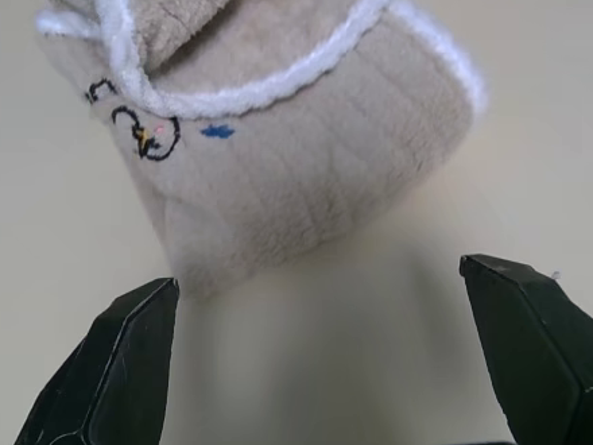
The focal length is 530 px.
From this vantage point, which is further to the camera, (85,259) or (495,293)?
(85,259)

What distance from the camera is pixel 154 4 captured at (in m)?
0.176

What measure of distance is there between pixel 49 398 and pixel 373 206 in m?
0.127

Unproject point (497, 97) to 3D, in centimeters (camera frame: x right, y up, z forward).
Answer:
(7.8, 4.8, 21.5)

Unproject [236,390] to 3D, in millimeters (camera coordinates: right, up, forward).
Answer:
(-18, -50, 154)

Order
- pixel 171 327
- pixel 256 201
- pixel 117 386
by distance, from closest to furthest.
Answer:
pixel 117 386, pixel 171 327, pixel 256 201

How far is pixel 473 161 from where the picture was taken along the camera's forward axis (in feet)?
0.655

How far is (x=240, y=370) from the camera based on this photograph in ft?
0.515

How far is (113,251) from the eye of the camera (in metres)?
0.175

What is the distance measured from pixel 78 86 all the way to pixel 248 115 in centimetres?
8.0

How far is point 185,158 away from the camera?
0.571 feet

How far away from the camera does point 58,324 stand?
0.161 meters

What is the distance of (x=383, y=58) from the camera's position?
0.182 metres

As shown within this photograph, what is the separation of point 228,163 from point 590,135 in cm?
13.9

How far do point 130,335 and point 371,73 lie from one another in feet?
0.403

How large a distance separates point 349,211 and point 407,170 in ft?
0.079

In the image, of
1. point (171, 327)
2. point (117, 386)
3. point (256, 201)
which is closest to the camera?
point (117, 386)

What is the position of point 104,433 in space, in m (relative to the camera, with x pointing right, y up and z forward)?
(-0.029, -0.032, 0.078)

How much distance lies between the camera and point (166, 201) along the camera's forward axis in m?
0.180

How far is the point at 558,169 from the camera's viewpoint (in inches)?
7.93

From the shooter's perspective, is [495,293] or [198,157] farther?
[198,157]

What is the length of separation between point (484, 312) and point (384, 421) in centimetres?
5.3

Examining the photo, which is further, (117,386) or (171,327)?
(171,327)
